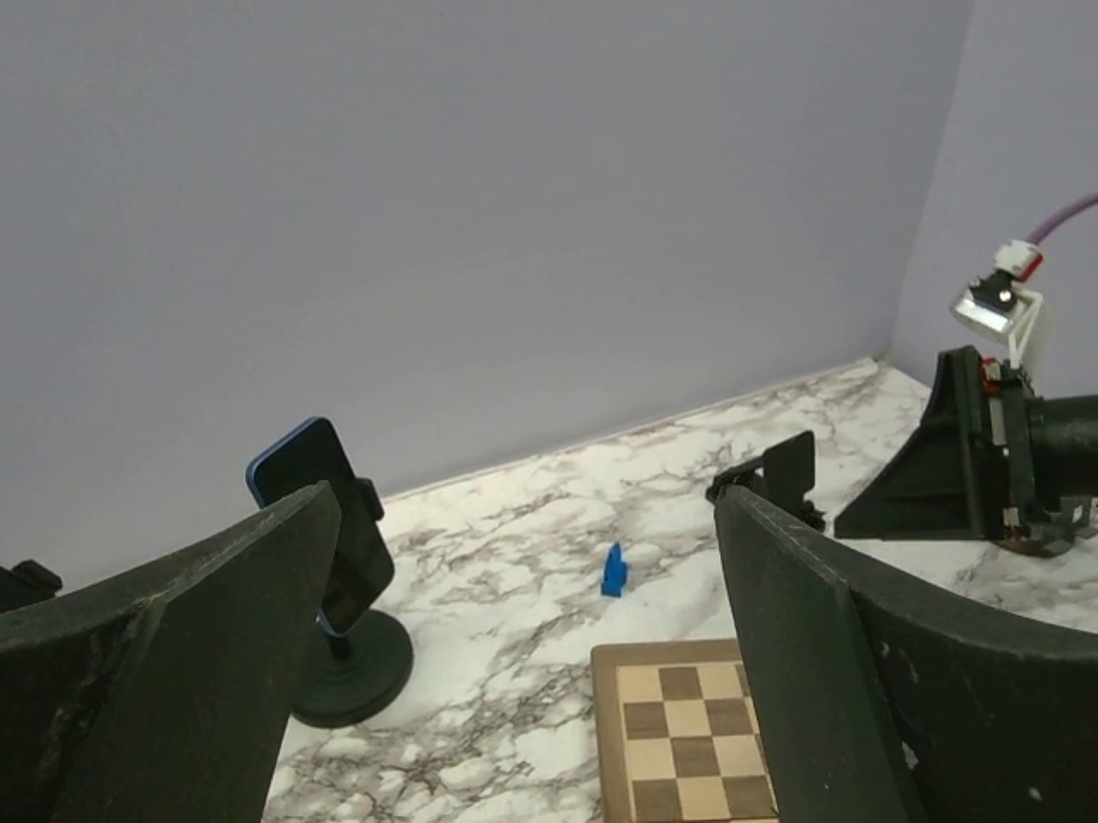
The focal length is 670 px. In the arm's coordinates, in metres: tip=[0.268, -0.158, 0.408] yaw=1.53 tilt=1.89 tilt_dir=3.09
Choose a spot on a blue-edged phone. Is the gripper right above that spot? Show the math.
Blue-edged phone: pixel (311, 455)
Going straight down, the gripper lands: below the picture
Gap right in the picture ≈ -0.161 m
Gap up in the picture ≈ 0.243 m
Picture right, in the arm's axes = (cos(yaw), sin(yaw)) = (cos(1.53), sin(1.53)) = (0.041, 0.999)
Picture up, in the arm's axes = (-sin(yaw), cos(yaw)) = (-0.999, 0.041)
Move = gap right · picture right + gap up · picture up = -0.161 · (0.041, 0.999) + 0.243 · (-0.999, 0.041) = (-0.249, -0.151) m
Goal = tip + move = (0.268, -0.158) + (-0.249, -0.151) = (0.019, -0.309) m
Length of the move = √((-0.249)² + (-0.151)²) = 0.291 m
Lined up (within 0.02 m)? 0.291 ≥ 0.02, so no
